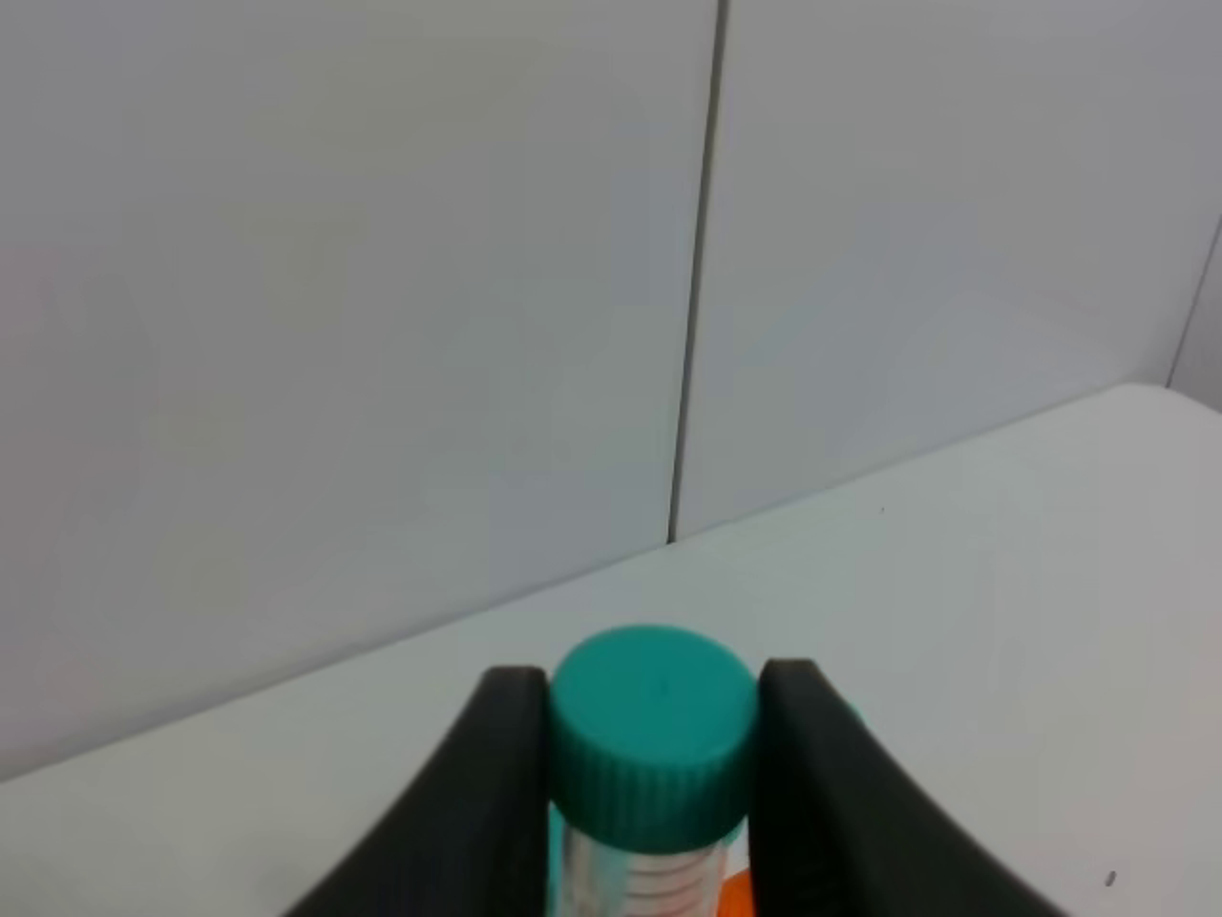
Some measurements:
Measured from the camera, the cap is 4.2 in away.
Measured across, the cap comes to 0.7 in.
